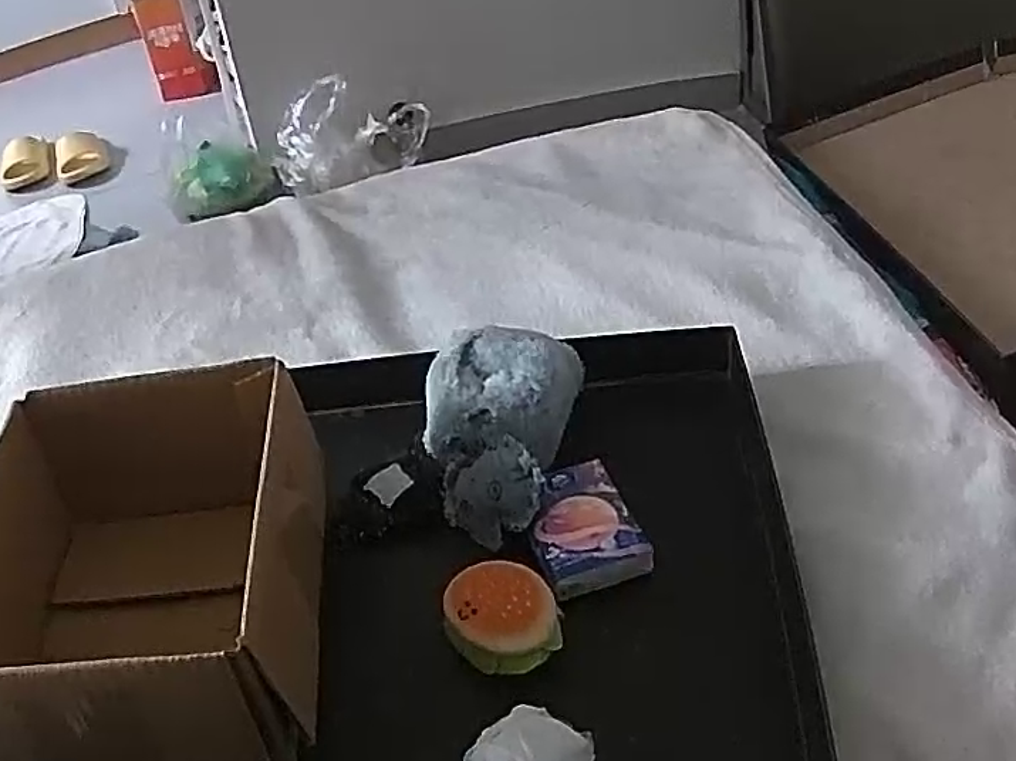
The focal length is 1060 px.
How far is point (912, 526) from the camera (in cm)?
47.5
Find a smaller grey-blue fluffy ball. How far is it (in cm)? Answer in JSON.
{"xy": [489, 486], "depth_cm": 52.0}
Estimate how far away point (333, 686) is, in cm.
48.9
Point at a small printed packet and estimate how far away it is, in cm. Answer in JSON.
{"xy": [593, 524], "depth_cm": 50.3}
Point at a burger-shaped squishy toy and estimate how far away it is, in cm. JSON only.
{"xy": [500, 616], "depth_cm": 46.5}
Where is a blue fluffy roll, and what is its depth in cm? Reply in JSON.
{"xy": [503, 389], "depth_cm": 52.7}
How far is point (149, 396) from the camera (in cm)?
53.3
